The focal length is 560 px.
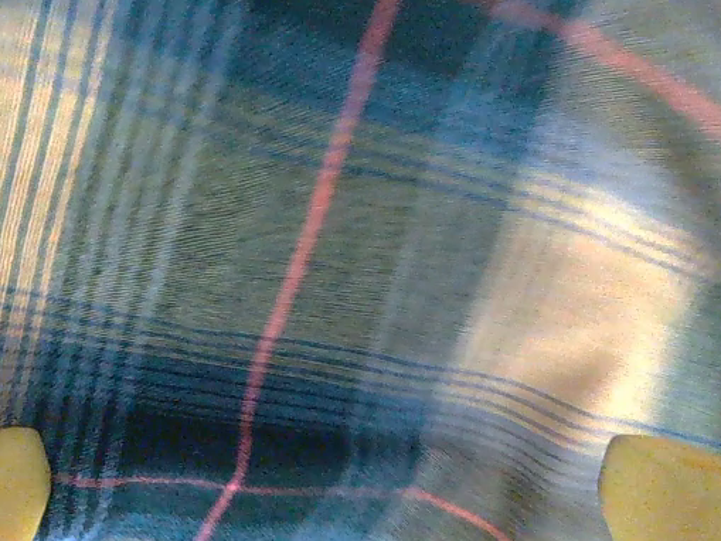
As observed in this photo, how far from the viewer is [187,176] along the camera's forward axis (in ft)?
0.31

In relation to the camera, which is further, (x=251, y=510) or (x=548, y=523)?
(x=548, y=523)

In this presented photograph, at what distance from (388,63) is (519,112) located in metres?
0.03

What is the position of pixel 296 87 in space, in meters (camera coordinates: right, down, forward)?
(-0.011, -0.032, 0.096)

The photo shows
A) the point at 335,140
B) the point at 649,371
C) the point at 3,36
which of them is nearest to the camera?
the point at 3,36

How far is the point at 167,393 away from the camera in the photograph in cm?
10.3

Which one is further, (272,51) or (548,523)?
(548,523)

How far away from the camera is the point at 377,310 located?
0.11m

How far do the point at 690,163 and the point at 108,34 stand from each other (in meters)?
0.12

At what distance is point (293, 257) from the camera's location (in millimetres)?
106

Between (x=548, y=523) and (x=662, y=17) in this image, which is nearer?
(x=662, y=17)

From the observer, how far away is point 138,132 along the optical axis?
9.1cm

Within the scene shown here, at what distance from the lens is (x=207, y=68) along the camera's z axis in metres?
0.09

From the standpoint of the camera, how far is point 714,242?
129mm

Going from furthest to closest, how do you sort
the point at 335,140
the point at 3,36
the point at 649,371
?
1. the point at 649,371
2. the point at 335,140
3. the point at 3,36

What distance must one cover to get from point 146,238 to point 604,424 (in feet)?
0.35

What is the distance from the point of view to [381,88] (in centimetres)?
10.0

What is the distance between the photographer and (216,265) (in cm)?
10.2

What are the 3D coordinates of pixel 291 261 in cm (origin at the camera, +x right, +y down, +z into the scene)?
(-1.3, -0.2, 10.6)

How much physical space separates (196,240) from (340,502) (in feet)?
0.20

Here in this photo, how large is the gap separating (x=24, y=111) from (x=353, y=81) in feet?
0.18

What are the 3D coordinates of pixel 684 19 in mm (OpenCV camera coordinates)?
(63, -49, 110)

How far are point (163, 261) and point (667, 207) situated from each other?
0.345 ft
